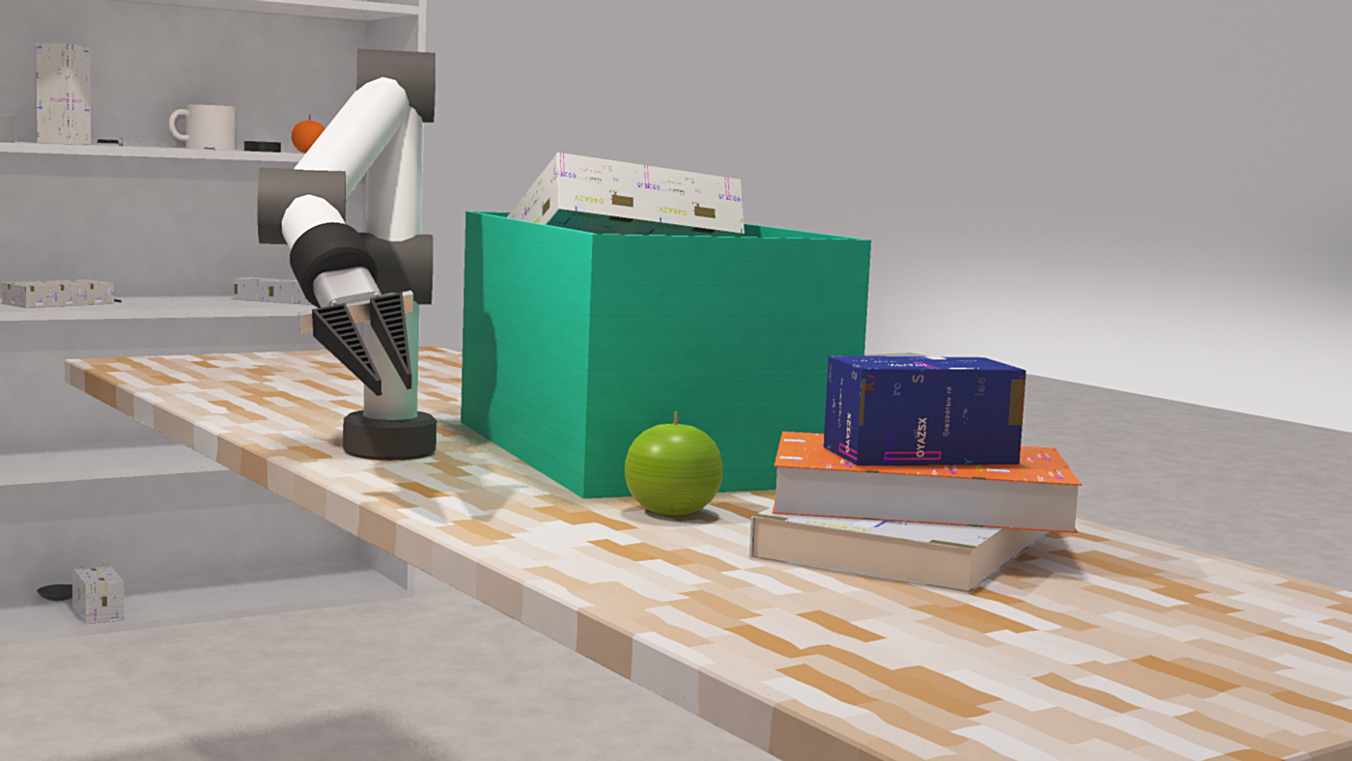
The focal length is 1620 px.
Question: How much distance separates the camera from the box at pixel (x=923, y=410), in cm? A rough figure will do. Don't use digits.
Answer: One hundred twenty centimetres

Question: Kindly provide the distance between the box at pixel (x=923, y=410) and the book at pixel (x=927, y=489). [cm] A rough figure will do. Don't use digits.
Answer: Six centimetres

Question: At what distance from the camera does the book at pixel (x=927, y=489) appear, in cm? A rough figure will do. Don't use digits.
Answer: One hundred seventeen centimetres

Question: Depth reading at the spot at pixel (x=538, y=707), in cm? A rough figure will do. Don't use digits.
Answer: Two hundred sixty-four centimetres

Question: Could you tell me how far apart the spot at pixel (x=538, y=707) and the spot at pixel (x=825, y=504) really are, in cm? A rough figure will do. Don't use digits.
Answer: One hundred fifty-seven centimetres

